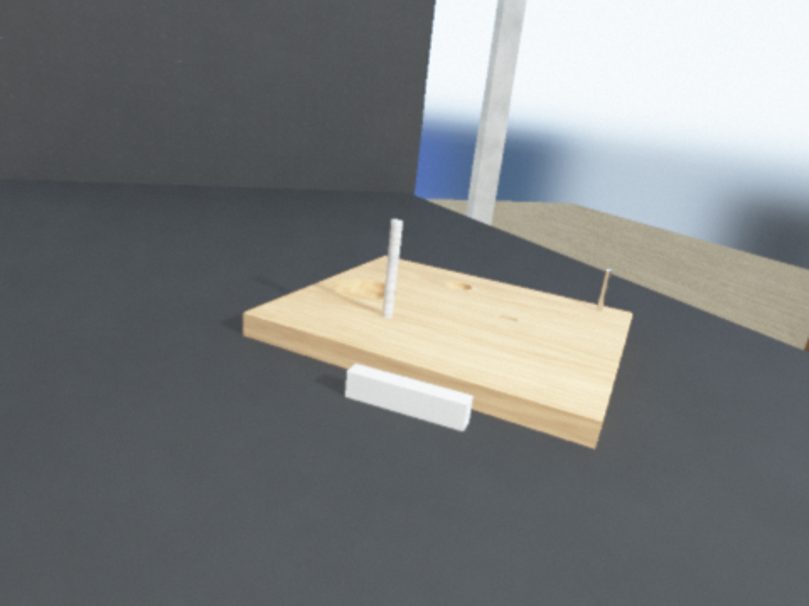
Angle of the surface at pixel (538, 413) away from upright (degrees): 1
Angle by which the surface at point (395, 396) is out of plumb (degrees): 0
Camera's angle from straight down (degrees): 71
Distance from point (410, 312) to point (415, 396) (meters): 0.109
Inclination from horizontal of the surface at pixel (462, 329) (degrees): 0
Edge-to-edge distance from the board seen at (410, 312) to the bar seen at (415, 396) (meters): 0.014
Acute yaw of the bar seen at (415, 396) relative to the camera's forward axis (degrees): 71
